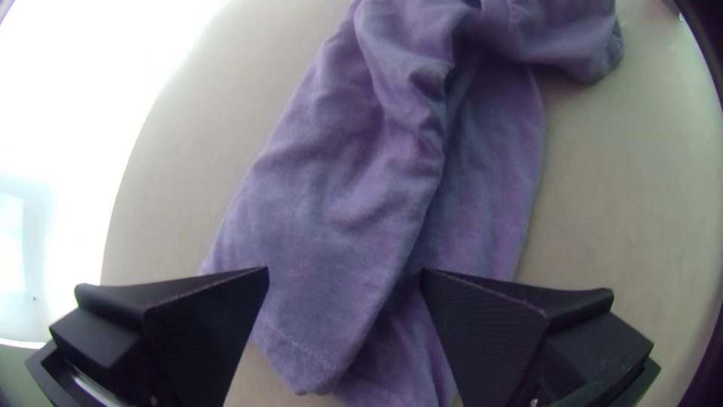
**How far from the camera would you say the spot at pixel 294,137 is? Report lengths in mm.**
Looks like 138 millimeters.

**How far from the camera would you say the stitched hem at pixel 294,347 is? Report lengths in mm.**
Looks like 109 millimeters.

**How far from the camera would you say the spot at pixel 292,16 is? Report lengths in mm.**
Looks like 203 millimeters.

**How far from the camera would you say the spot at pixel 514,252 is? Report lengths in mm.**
Looks like 100 millimeters.

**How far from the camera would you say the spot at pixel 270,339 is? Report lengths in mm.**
Looks like 114 millimeters.

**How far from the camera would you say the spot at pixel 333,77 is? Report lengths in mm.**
Looks like 133 millimeters.

